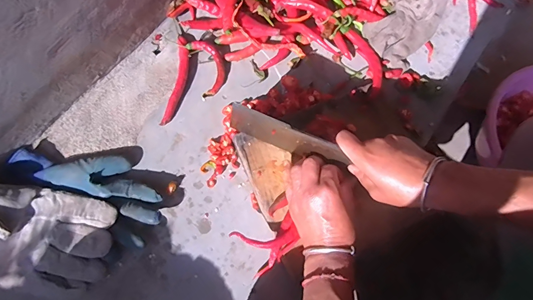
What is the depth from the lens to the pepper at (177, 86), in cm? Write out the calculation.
Edges: (183, 35), (164, 125)
Actual span parallel to the image plane ≈ 14.1 cm
Span in the image = sqrt((183 - 164)^2 + (125 - 35)^2) = 92 px
Focal length ≈ 350 px
Distance from the camera = focal length * actual span / span in the image = 350 * 14.1 / 92 = 53.6 cm
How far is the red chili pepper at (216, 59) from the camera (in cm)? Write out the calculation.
Edges: (195, 40), (214, 95)
Actual span parallel to the image plane ≈ 8.9 cm
Span in the image = sqrt((214 - 195)^2 + (95 - 40)^2) = 58 px
Distance from the camera = focal length * actual span / span in the image = 350 * 8.9 / 58 = 53.7 cm
